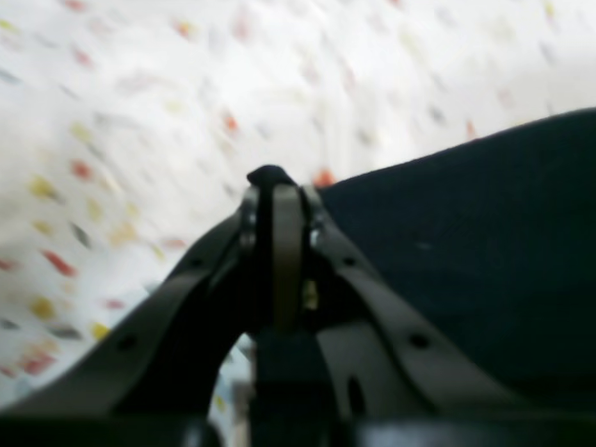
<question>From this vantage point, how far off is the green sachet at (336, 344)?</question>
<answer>No green sachet in view, so I can't say.</answer>
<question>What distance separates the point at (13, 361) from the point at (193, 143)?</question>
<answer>Approximately 164 millimeters</answer>
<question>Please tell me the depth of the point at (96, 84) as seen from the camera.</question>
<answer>Approximately 198 millimeters</answer>
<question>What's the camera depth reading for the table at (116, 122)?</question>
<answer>Approximately 198 millimeters</answer>
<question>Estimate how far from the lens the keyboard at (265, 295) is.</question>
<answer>I don't see any keyboard in this image.</answer>
